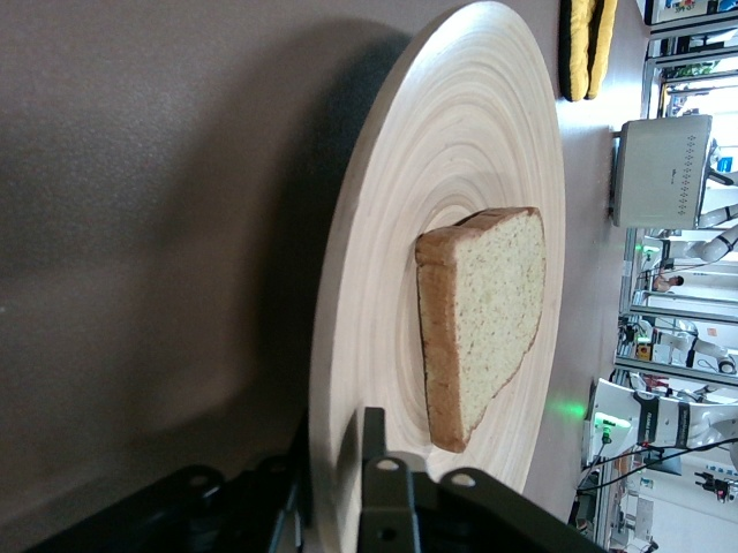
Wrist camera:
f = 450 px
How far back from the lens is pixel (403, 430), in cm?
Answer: 21.7 cm
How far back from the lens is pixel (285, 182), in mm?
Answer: 159 mm
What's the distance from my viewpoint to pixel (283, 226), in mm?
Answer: 161 mm
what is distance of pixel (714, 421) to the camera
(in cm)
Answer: 102.1 cm
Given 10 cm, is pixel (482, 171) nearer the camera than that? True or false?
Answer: false
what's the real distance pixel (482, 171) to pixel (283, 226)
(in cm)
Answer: 14.0 cm
